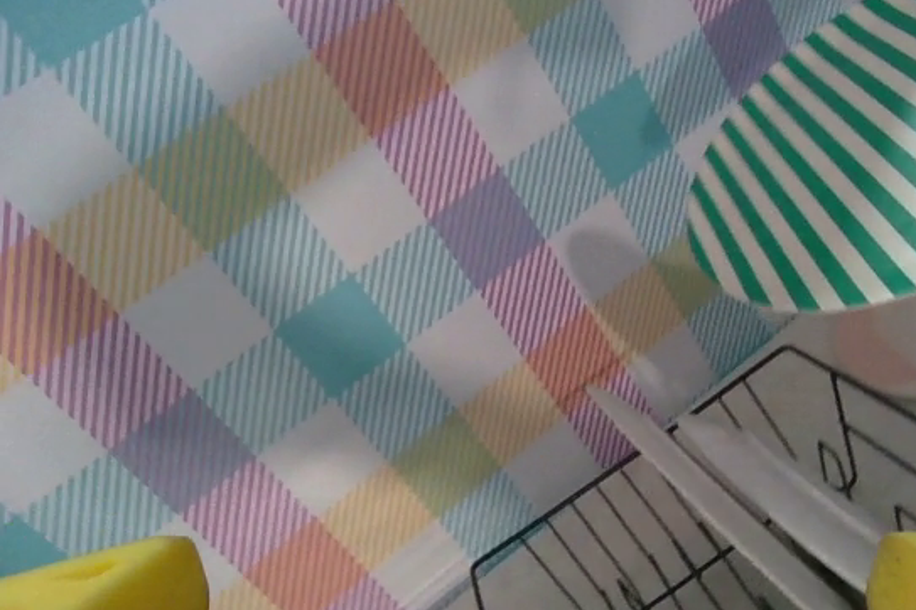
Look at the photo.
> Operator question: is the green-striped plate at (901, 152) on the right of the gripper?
yep
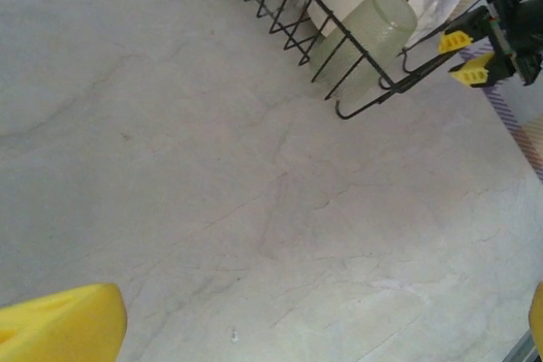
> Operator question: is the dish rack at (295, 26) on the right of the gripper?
nope
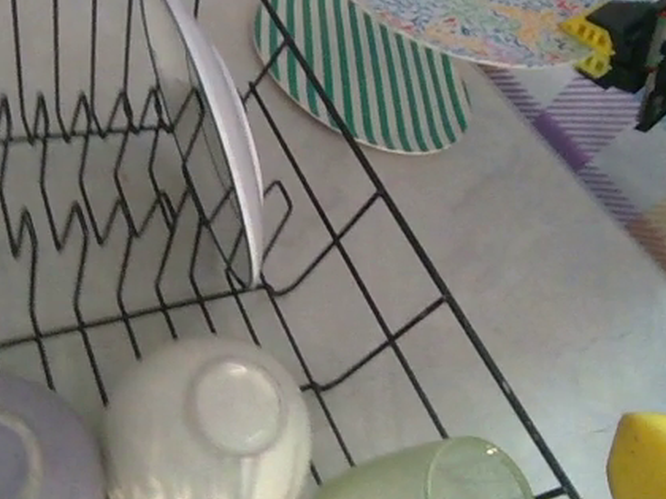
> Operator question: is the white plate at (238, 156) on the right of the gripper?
nope
